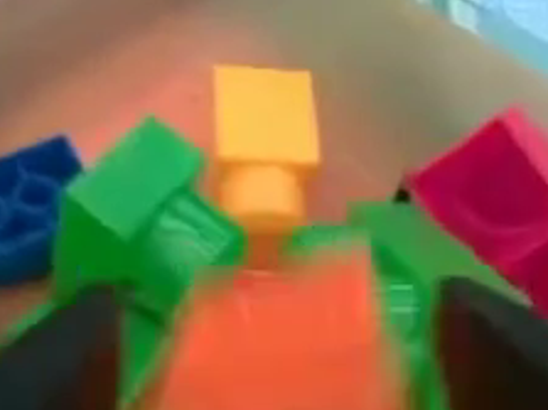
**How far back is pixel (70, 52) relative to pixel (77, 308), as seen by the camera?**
16.0 centimeters more distance.

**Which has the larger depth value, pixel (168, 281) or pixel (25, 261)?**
Pixel (25, 261), it's more distant.

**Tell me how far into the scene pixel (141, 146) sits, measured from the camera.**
I'd estimate 18.2 centimeters.

